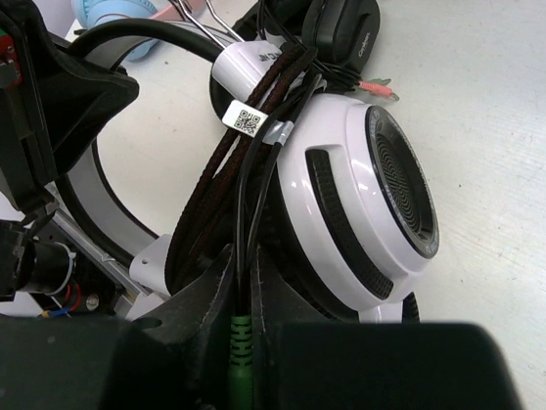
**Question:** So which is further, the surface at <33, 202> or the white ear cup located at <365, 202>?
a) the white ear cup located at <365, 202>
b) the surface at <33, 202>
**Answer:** b) the surface at <33, 202>

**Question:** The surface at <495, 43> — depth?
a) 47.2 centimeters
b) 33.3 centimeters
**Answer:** b) 33.3 centimeters

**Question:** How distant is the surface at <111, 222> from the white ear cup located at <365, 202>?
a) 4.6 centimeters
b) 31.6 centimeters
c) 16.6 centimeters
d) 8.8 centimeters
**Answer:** c) 16.6 centimeters

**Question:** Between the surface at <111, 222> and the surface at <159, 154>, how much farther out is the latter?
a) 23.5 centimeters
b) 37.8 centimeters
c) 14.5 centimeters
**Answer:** a) 23.5 centimeters

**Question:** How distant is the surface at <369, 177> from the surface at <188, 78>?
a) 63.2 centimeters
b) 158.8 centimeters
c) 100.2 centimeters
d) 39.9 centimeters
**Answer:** d) 39.9 centimeters

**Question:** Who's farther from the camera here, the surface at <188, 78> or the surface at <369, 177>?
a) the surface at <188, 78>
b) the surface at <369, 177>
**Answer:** a) the surface at <188, 78>

